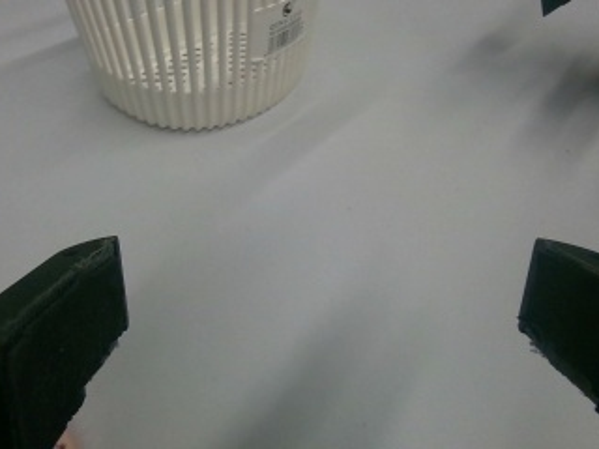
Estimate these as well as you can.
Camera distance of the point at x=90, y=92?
about 263 mm
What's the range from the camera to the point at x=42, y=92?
about 258 mm
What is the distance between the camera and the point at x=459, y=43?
about 362 mm
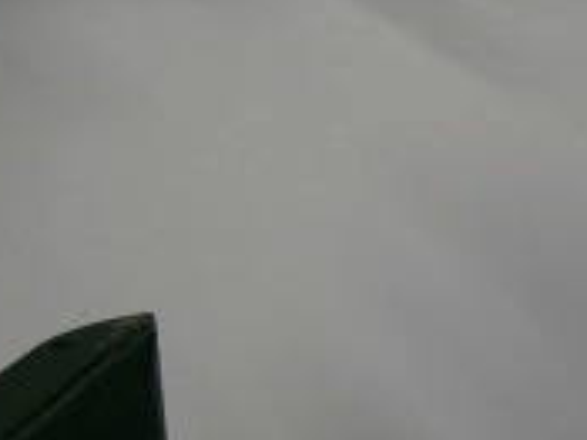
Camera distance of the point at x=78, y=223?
about 239 mm
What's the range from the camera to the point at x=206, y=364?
about 190 mm
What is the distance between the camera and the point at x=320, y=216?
about 211 mm
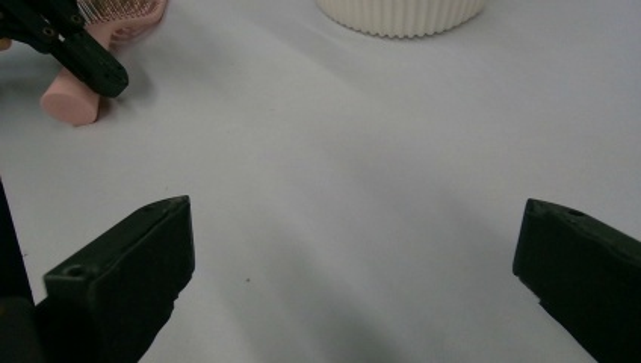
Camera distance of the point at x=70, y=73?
about 231 mm
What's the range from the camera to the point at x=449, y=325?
about 134 mm
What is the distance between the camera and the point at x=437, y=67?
about 223 mm
